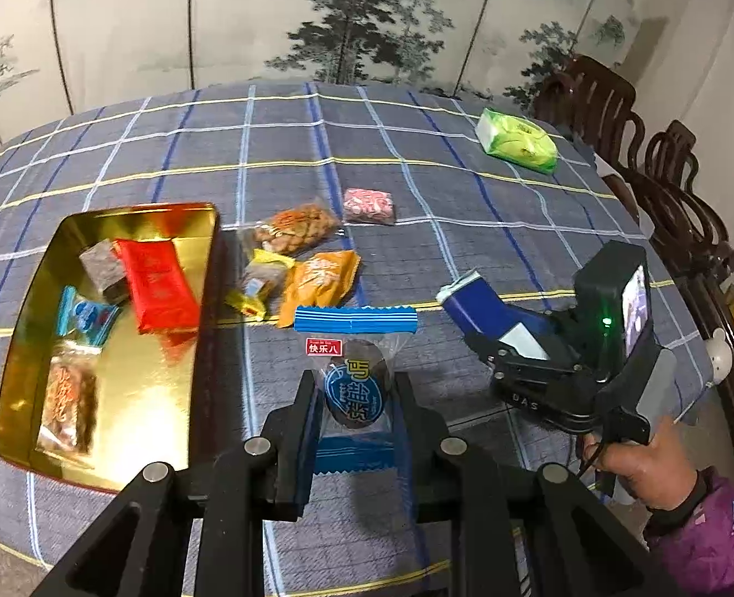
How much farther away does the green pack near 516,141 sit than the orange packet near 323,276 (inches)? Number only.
8.6
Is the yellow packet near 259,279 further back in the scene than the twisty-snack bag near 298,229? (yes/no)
No.
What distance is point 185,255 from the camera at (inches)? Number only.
11.3
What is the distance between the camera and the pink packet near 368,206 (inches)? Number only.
13.3
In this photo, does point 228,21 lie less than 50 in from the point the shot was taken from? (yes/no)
Yes.
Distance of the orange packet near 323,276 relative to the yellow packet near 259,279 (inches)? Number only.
2.1
